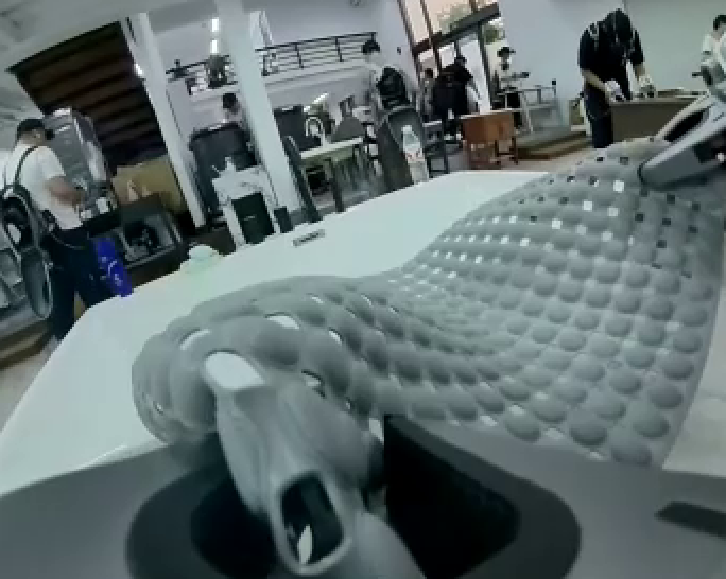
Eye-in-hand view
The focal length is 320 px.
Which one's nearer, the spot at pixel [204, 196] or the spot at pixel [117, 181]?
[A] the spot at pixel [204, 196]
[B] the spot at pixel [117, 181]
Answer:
B
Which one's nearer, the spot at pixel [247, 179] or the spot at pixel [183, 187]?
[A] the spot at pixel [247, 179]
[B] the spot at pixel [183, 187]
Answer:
A
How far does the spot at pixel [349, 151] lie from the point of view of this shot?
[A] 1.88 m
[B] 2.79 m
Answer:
B
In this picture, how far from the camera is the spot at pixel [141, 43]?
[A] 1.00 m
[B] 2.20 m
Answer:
B
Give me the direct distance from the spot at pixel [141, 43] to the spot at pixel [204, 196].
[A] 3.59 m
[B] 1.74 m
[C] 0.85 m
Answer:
B
